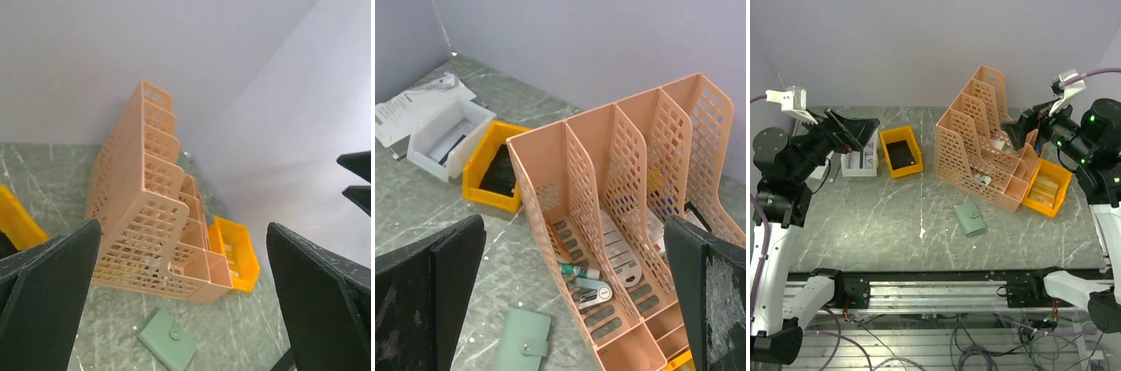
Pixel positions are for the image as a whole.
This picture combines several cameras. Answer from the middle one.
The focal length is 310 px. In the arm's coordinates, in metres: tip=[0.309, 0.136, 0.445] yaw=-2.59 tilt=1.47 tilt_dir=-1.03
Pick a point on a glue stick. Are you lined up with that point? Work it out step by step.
Glue stick: pixel (582, 270)
Where the gripper would land if lowered vertically: (575, 335)
Gap right in the image ≈ 0.009 m
Gap up in the image ≈ 0.106 m
Image right, in the arm's axes = (cos(yaw), sin(yaw)) = (cos(-2.59), sin(-2.59)) = (-0.852, -0.524)
Image up, in the arm's axes = (-sin(yaw), cos(yaw)) = (0.524, -0.852)
Move = gap right · image right + gap up · image up = 0.009 · (-0.852, -0.524) + 0.106 · (0.524, -0.852) = (0.048, -0.095) m
New position = tip + move = (0.309, 0.136) + (0.048, -0.095) = (0.357, 0.041) m
Distance to move = √(0.048² + (-0.095)²) = 0.106 m
Lined up (within 0.02 m)? 0.106 ≥ 0.02, so no
